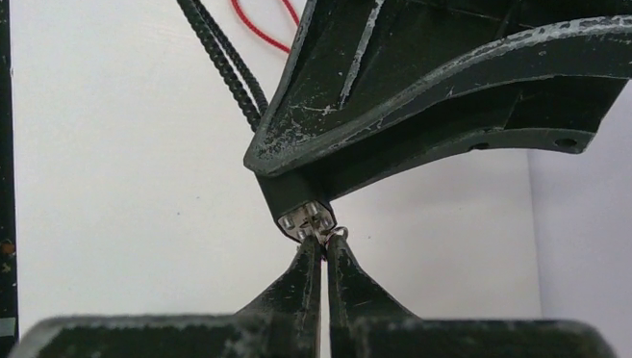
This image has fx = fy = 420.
The direct distance between the surface at (196, 85) and the surface at (622, 153) works out to 23.4 in.
The surface at (482, 104) and the surface at (611, 297) sit about 24.2 in from each other.
Of the surface at (196, 85) and the surface at (611, 297), the more remote from the camera is the surface at (611, 297).
Checking the surface at (622, 153) against the surface at (482, 104), the farther from the camera turns out to be the surface at (622, 153).
The distance between the camera and the surface at (240, 275) comes out to 15.4 in.
The depth of the surface at (489, 268) is 24.0 in.
From the lens, the surface at (341, 1) is about 5.7 in away.
The distance from the surface at (489, 268) to the surface at (240, 275) is 15.6 in.
